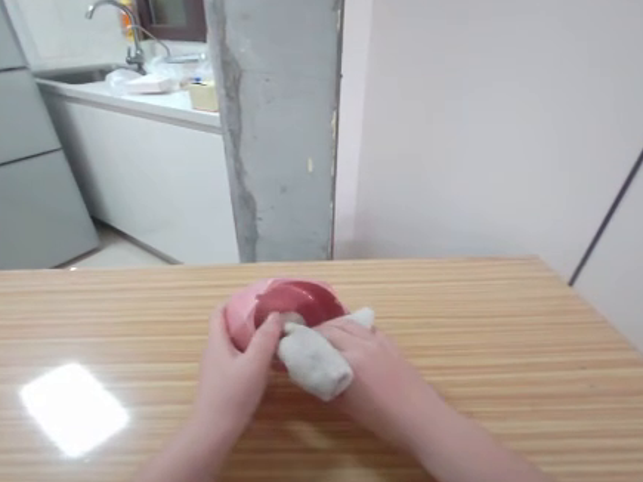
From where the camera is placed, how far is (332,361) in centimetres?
33.3

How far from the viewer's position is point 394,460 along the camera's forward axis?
37.5cm

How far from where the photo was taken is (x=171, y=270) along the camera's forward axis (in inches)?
22.96

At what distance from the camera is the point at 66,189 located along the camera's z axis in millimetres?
1544

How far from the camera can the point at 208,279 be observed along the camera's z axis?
587 millimetres

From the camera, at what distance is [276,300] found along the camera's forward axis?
43.5cm

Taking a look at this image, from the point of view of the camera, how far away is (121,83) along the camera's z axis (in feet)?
3.816

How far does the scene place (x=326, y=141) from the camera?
0.691 metres

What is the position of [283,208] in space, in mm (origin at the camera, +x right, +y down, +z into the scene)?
(-77, -83, 874)

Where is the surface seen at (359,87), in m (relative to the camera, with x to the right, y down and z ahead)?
(0.053, -0.296, 0.665)

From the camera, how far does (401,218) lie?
83.8 centimetres

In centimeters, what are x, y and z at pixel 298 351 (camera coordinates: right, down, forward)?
(-1.9, 11.0, 35.0)
